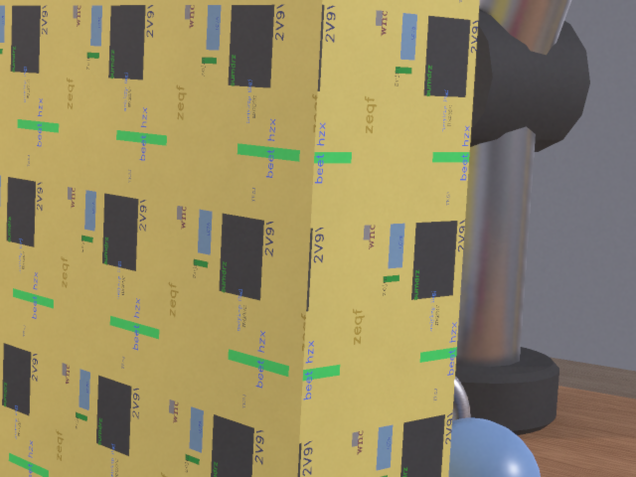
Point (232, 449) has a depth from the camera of 34 cm.
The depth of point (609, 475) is 68 cm.
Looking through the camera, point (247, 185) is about 33 cm away.
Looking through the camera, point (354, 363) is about 33 cm away.
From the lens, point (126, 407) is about 37 cm away.
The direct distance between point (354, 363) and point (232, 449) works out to 4 cm.
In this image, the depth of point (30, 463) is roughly 41 cm.
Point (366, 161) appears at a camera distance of 33 cm.
